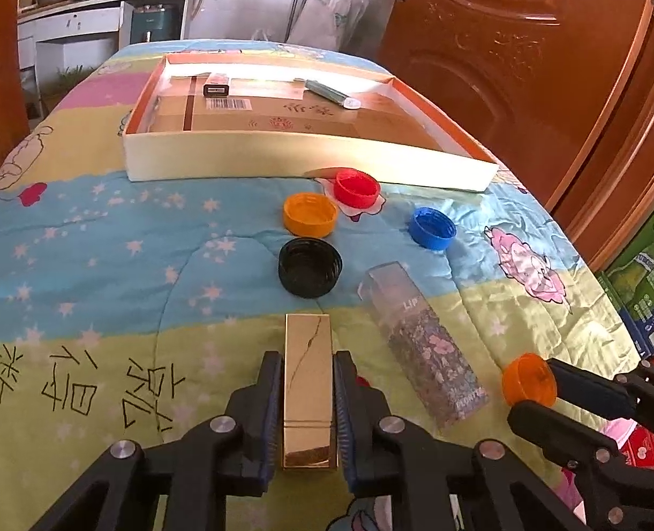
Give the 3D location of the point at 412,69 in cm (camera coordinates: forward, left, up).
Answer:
(86.9, -27.1, 61.1)

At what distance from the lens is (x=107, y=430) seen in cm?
8.6

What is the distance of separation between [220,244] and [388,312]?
8.9 centimetres

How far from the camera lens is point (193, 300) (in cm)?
13.6

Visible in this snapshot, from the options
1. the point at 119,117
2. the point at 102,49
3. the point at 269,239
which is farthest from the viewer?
the point at 102,49

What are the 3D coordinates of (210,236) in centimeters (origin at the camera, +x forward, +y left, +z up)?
(16.4, 6.1, 1.6)

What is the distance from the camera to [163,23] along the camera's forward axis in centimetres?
117.6

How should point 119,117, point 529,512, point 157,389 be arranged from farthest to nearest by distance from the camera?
1. point 119,117
2. point 157,389
3. point 529,512

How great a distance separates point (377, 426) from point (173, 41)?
0.715 metres

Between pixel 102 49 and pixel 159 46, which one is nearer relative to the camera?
pixel 159 46

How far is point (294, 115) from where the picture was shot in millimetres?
278

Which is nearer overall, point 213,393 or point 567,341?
point 213,393

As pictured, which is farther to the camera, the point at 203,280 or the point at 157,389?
the point at 203,280

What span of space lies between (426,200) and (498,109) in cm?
59.1

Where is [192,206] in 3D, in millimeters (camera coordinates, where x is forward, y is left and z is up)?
(174, 76, 34)

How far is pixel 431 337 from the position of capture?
0.434 ft

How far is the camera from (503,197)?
0.988 feet

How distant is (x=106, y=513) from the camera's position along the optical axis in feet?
0.132

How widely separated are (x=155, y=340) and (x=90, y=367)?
1.20 inches

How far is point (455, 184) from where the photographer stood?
26.5 centimetres

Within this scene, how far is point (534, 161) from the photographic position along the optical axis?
56.4 cm

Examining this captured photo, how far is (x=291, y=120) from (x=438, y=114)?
0.575ft

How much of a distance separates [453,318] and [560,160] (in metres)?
0.570
